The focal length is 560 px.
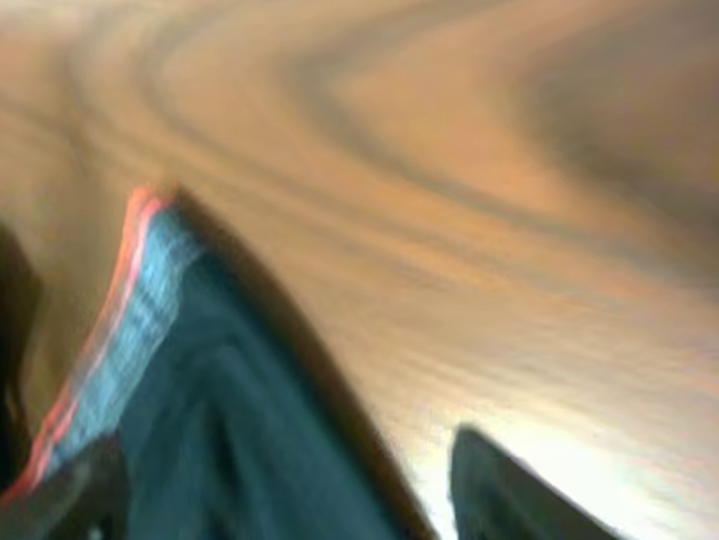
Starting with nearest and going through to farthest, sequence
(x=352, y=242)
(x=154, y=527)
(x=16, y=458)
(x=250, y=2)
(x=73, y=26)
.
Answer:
1. (x=352, y=242)
2. (x=250, y=2)
3. (x=154, y=527)
4. (x=73, y=26)
5. (x=16, y=458)

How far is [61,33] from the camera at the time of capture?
0.315 metres

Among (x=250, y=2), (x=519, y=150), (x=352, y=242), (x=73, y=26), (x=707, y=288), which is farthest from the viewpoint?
(x=73, y=26)

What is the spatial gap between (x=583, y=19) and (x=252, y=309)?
0.471 feet

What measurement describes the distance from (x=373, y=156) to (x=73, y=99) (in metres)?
0.214

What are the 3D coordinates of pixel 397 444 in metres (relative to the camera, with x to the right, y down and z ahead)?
(0.012, 0.056, 0.182)

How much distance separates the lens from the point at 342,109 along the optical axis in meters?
0.196

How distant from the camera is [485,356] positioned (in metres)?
0.167

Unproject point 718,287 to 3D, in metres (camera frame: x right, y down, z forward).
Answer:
(0.080, 0.004, 0.137)

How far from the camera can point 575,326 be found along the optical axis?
0.504ft

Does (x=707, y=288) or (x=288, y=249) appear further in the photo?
(x=288, y=249)

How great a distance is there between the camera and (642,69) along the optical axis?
146 mm

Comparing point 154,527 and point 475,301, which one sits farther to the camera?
point 154,527

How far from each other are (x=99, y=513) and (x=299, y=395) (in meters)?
0.129

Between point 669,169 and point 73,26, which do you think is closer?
point 669,169

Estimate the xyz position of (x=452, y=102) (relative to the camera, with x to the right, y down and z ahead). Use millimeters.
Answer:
(27, -50, 173)

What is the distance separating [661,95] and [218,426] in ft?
0.616

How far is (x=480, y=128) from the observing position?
16.9 centimetres

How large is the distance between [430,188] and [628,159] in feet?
0.176

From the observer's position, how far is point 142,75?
0.266 m

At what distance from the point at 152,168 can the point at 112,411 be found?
0.123 metres

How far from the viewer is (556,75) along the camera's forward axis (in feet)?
0.515

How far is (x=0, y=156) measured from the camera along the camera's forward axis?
0.362 m
